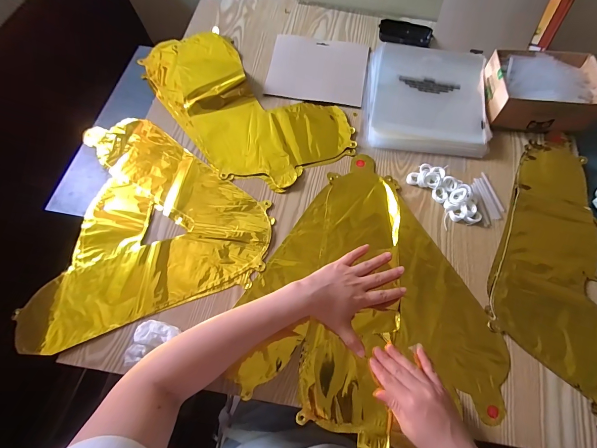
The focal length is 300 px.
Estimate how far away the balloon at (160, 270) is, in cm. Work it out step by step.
Edge pixels: (16, 349), (270, 204)
True span ~ 46.8 cm
Span in the image = sqrt((270 - 16)**2 + (349 - 204)**2) = 292 px
Distance = focal length * true span / span in the image = 300 * 46.8 / 292 = 48.1 cm
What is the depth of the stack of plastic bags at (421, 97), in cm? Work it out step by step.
Edge pixels: (364, 100), (485, 100)
True span ~ 22.9 cm
Span in the image = 485 - 364 = 121 px
Distance = focal length * true span / span in the image = 300 * 22.9 / 121 = 56.8 cm
